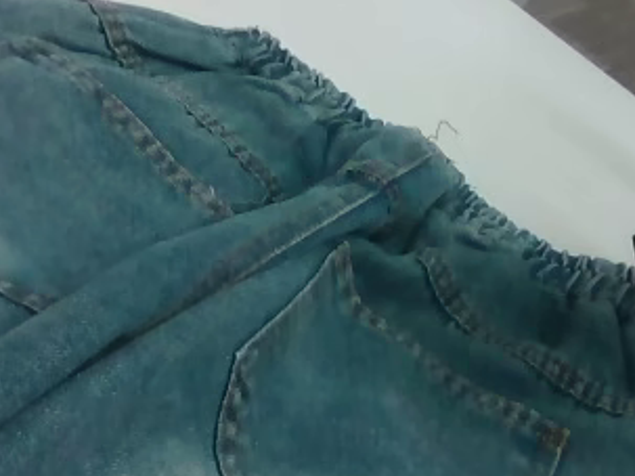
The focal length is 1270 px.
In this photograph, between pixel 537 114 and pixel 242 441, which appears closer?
pixel 242 441

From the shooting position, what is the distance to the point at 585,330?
1.529 feet

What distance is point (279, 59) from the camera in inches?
21.20

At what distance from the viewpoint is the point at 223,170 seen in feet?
1.478

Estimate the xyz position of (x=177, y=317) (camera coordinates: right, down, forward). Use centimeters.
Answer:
(-3.6, 2.0, 32.8)

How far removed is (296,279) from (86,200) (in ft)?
0.236

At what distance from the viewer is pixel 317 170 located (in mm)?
480

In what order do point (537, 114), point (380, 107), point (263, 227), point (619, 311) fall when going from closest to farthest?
point (263, 227) → point (619, 311) → point (380, 107) → point (537, 114)

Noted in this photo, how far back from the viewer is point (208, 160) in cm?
45.0

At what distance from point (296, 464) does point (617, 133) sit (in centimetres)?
44.4

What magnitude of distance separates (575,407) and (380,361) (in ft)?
0.244

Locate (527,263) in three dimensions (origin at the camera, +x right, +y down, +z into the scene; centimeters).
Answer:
(8.0, 1.0, 48.9)

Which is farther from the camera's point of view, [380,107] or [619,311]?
[380,107]

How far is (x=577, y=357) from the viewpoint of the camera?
45.4cm

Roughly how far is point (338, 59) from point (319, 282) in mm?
232

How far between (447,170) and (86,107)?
0.144 metres

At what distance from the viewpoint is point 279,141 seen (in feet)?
1.594

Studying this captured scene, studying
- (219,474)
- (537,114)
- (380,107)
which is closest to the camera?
(219,474)

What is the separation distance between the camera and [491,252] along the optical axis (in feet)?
1.585

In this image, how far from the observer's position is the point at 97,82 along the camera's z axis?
447 millimetres

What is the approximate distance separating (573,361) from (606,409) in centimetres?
2.4

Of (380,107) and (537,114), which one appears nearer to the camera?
(380,107)

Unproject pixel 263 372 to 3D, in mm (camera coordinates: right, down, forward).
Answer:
(-15, 38, 359)
